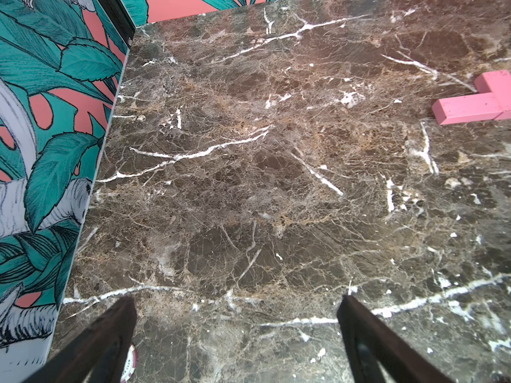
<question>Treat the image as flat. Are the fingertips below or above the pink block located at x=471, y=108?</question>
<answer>below</answer>
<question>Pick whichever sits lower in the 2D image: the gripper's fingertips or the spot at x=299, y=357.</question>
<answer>the spot at x=299, y=357</answer>
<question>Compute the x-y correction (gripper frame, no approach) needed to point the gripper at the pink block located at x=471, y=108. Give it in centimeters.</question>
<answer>right 29 and up 5</answer>
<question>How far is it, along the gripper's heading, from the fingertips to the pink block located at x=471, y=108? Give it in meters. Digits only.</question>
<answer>0.22</answer>
